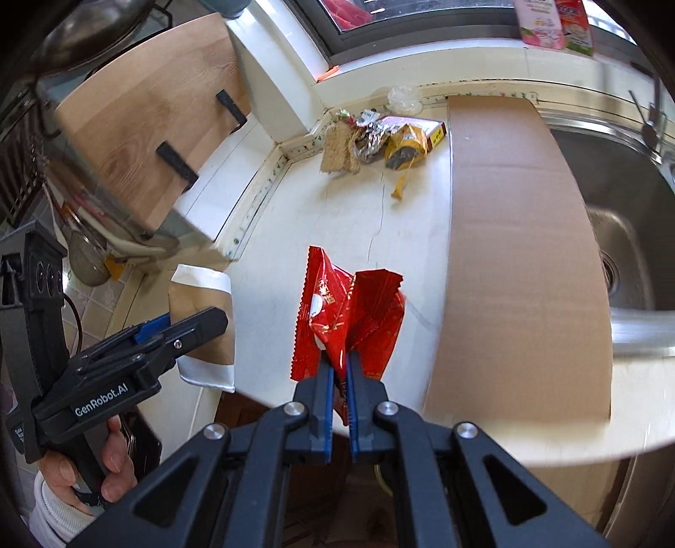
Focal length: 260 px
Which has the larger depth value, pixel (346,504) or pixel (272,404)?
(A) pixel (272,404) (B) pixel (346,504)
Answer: B
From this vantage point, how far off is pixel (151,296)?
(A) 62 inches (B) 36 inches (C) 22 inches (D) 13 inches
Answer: C
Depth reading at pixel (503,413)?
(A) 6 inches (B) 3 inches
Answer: A
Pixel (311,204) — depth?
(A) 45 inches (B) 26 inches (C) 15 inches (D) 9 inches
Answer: C
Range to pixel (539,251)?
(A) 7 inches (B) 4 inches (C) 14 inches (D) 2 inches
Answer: A
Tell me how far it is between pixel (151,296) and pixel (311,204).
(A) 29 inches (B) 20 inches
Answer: B
